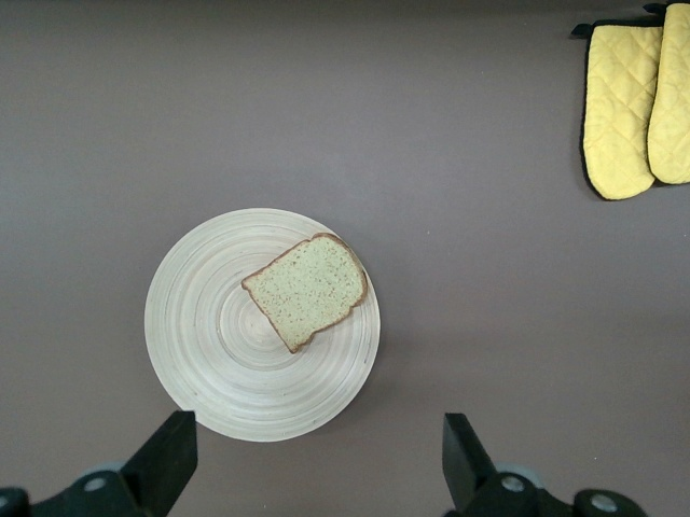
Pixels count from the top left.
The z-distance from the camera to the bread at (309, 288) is fifty-two centimetres.
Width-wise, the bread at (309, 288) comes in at fourteen centimetres.
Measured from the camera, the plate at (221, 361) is fifty-six centimetres away.
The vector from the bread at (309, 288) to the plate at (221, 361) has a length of sixteen centimetres.
